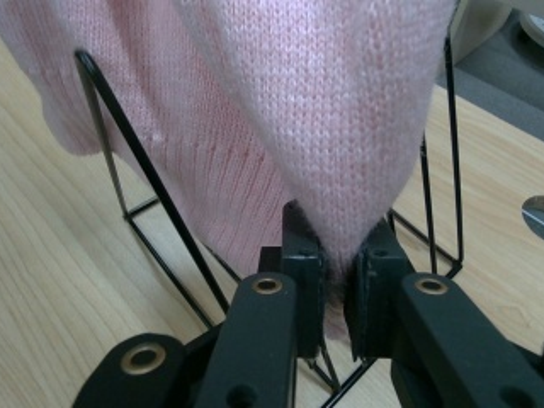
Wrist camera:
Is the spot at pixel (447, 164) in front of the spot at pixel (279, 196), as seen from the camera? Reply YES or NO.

NO

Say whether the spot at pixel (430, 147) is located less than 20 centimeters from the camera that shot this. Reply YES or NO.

NO

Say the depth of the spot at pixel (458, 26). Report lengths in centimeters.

120 centimeters

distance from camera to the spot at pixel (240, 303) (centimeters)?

7 centimeters

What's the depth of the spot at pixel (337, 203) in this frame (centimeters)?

8 centimeters

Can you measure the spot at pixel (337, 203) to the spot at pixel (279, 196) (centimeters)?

5 centimeters

